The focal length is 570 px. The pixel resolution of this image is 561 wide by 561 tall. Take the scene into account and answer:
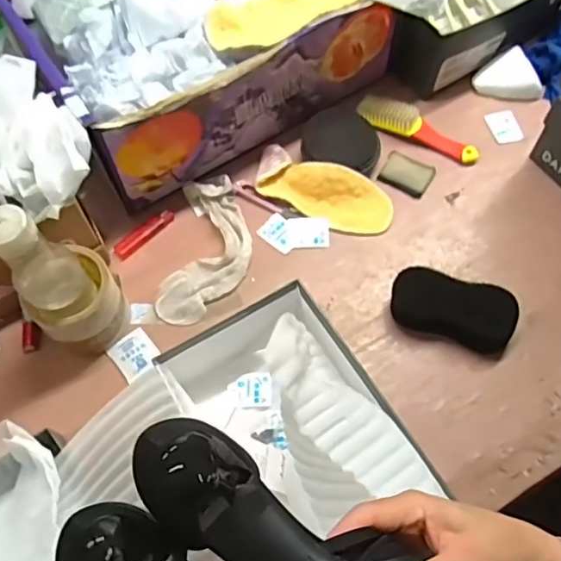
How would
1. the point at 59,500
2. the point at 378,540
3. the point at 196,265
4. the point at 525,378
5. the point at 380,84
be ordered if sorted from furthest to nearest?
the point at 380,84
the point at 196,265
the point at 525,378
the point at 59,500
the point at 378,540

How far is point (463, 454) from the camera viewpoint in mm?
550

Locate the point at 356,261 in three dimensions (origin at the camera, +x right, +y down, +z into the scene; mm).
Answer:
(86, -20, 656)

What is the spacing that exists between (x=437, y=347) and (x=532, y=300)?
4.87 inches

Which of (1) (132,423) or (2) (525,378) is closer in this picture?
(1) (132,423)

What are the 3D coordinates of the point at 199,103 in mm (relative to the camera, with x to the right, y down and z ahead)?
(-83, -180, 603)

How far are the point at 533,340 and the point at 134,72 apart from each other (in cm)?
49.1

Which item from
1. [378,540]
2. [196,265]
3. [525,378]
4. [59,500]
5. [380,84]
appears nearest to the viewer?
[378,540]

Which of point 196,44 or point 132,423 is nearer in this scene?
point 132,423

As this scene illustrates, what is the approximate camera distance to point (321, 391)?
46.5 cm

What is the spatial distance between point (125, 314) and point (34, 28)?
0.362 metres

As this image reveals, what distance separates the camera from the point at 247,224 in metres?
0.683

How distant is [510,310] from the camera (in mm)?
588

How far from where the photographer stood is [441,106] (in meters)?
0.763

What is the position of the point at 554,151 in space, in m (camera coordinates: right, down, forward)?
(0.318, -0.148, 0.682)

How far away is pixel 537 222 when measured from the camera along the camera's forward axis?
676mm

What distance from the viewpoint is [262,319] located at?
0.579 m

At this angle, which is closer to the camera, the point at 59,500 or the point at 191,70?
the point at 59,500

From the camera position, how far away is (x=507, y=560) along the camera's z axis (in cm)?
33.5

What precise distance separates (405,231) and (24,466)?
18.65 inches

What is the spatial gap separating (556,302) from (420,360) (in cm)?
16.9

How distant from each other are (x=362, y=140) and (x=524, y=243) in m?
0.225

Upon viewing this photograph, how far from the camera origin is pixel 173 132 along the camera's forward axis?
622mm
